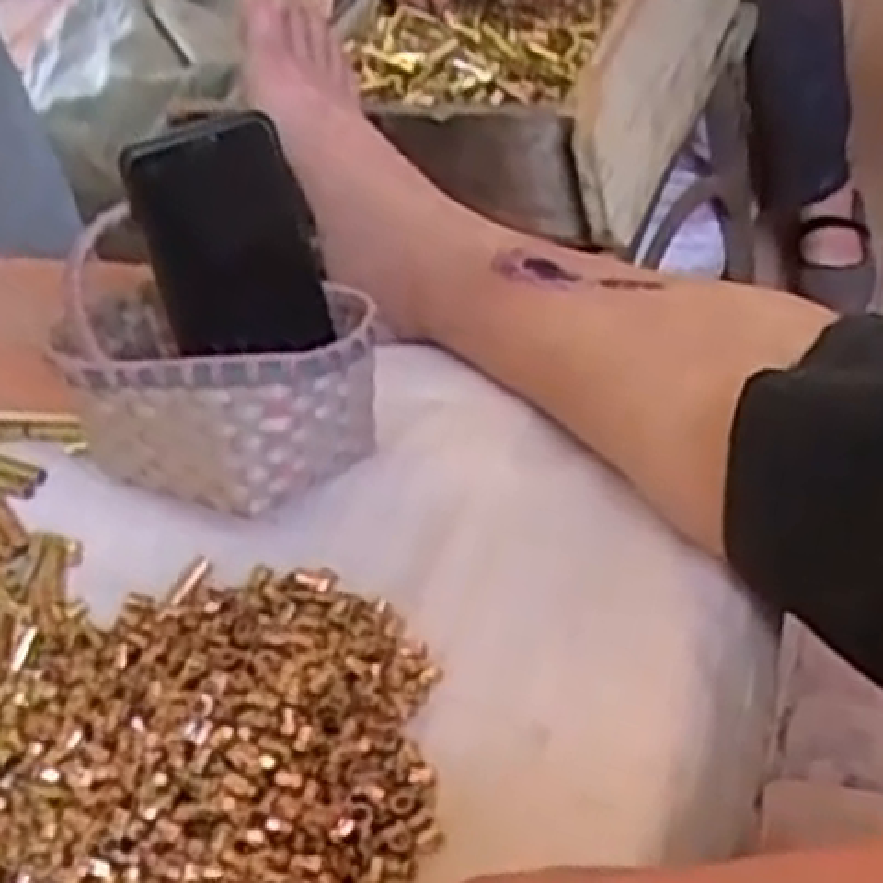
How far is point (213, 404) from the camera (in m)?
0.60
